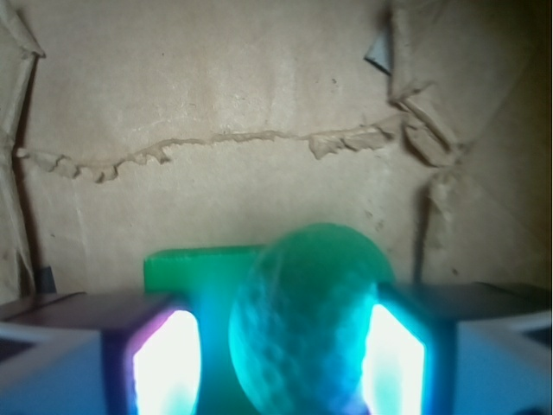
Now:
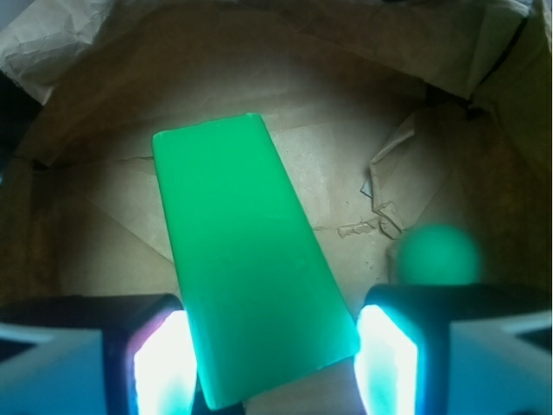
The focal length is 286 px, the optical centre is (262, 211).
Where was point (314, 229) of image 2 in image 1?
[258, 137]
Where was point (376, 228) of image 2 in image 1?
[394, 140]
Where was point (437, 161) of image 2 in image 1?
[521, 14]
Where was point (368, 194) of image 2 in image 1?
[382, 64]
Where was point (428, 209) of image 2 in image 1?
[505, 108]
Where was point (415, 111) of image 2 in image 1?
out of view
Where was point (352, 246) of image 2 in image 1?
[340, 178]
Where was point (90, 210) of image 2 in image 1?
out of view
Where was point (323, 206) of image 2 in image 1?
[281, 86]
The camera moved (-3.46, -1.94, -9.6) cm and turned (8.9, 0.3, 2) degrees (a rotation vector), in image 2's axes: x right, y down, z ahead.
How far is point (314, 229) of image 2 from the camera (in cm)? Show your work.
Match in image 1: (258, 137)
Lens distortion: small
Without the rotation = (258, 137) rotated by (-8.9, -0.3, -2) degrees = (255, 183)
Disparity in x = 255 - 314 = -59 px
Pixels from centre = 255 - 262 = -7 px
Depth = (focal length * move right - pixels from centre * move ahead) / disparity = (286 * (-3.46) - (-7) * (-9.6)) / (-59) = (-989.56 - 67.2) / (-59) = -1056.76 / (-59) = 17.9 cm
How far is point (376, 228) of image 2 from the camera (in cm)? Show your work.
Match in image 1: (394, 140)
Lens distortion: small
Without the rotation = (394, 140) rotated by (-8.9, -0.3, -2) degrees = (387, 182)
Disparity in y = 182 - 228 = -46 px
Pixels from centre = 182 - 211 = -29 px
Depth = (focal length * move down - pixels from centre * move ahead) / disparity = (286 * (-1.94) - (-29) * (-9.6)) / (-46) = (-554.84 - 278.4) / (-46) = -833.24 / (-46) = 18.1 cm
